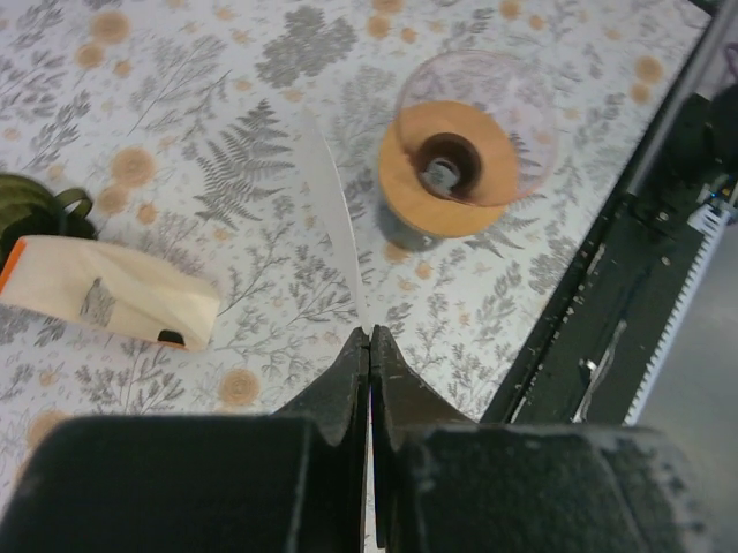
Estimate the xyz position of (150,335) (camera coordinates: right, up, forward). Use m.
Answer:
(-0.219, -0.056, 0.435)

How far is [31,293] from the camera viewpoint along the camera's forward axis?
346 millimetres

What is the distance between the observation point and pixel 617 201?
0.56m

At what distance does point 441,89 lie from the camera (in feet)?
1.24

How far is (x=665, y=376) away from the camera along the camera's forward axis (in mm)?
519

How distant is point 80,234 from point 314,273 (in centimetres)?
23.2

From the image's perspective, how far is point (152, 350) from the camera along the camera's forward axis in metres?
0.46

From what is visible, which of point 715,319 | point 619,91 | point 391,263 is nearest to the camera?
point 391,263

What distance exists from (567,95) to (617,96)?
0.227ft

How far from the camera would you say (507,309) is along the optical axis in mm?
512

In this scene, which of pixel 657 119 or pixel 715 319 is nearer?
pixel 715 319

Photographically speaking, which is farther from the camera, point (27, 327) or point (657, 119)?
point (657, 119)

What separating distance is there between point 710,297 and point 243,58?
62.8 centimetres

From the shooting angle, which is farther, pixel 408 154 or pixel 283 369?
pixel 283 369

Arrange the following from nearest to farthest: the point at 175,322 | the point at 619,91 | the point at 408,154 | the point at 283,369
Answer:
the point at 408,154, the point at 175,322, the point at 283,369, the point at 619,91

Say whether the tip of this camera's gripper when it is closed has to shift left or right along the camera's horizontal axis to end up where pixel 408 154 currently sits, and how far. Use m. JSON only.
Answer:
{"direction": "right", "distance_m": 0.029}

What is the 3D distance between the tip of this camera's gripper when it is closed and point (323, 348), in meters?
0.34

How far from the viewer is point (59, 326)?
45.1 cm

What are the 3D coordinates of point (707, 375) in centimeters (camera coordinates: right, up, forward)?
(38.9, -11.4, 52.5)

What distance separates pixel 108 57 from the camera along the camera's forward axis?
0.50 metres

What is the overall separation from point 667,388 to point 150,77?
0.69m

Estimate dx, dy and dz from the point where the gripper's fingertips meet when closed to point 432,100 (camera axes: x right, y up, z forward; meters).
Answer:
(0.051, 0.171, 0.235)

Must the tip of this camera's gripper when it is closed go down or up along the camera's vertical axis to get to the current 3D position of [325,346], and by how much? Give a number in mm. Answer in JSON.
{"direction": "down", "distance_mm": 53}

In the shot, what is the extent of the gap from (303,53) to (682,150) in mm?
468

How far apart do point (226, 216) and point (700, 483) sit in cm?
60.5

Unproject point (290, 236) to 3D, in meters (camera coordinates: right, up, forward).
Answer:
(-0.094, 0.045, 0.496)

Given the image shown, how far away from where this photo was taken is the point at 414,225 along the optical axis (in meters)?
0.37
